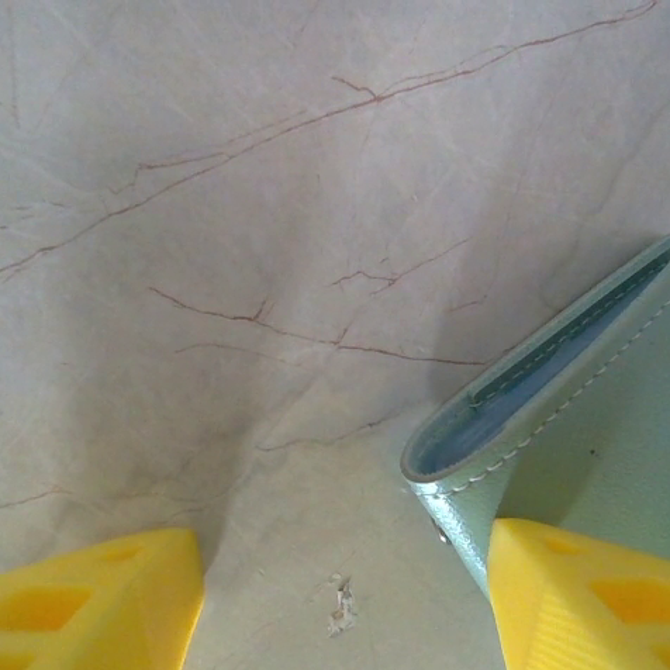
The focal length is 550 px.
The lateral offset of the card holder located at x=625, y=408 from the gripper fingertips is 49 mm to the right.
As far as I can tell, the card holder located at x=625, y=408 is 95 mm from the camera.
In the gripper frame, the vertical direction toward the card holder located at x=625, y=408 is up.
